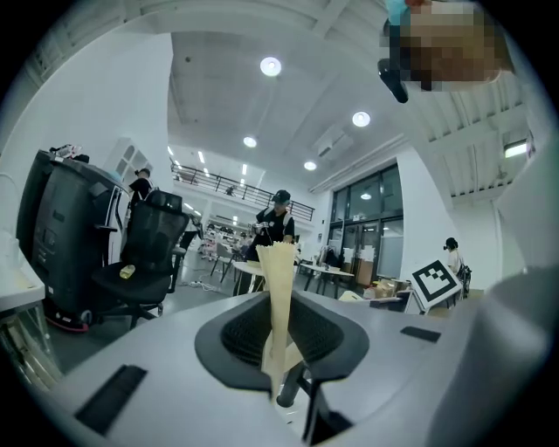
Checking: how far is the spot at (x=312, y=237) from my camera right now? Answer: In camera coordinates, the spot at (x=312, y=237) has a depth of 21.9 feet.
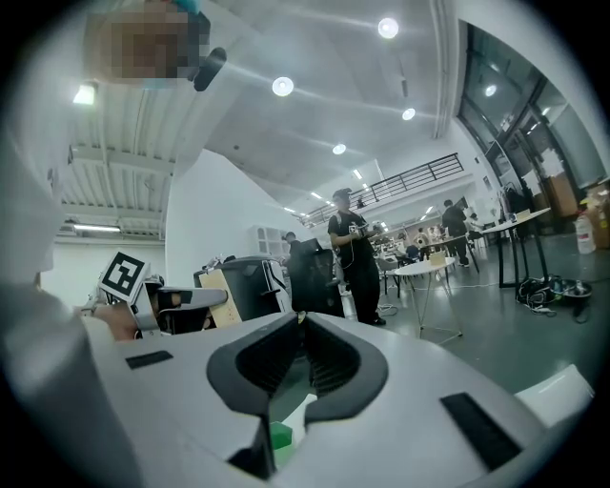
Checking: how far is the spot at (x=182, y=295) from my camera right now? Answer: In camera coordinates, the spot at (x=182, y=295) has a depth of 0.5 feet.
